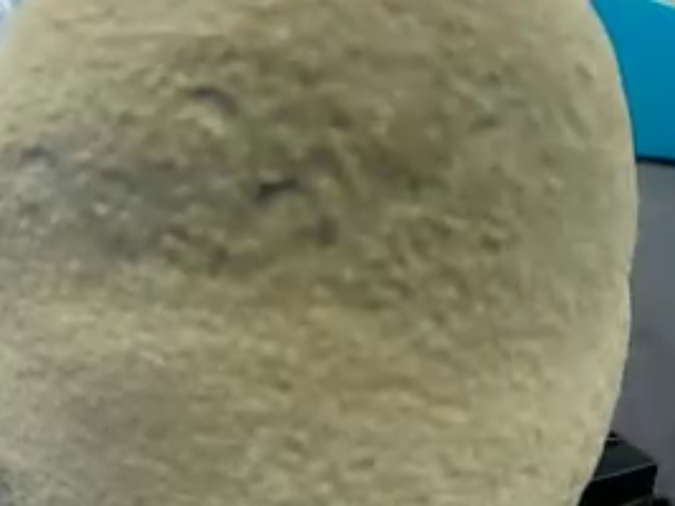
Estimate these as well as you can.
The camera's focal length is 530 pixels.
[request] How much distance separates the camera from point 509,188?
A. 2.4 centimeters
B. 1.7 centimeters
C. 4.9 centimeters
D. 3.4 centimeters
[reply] C
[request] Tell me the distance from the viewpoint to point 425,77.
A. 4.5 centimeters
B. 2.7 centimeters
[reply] A
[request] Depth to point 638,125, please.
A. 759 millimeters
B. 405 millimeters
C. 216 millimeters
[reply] B
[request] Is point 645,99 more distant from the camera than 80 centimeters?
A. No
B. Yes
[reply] A
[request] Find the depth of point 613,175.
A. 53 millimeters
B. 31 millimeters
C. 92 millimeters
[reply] A
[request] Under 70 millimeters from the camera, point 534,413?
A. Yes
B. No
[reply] A
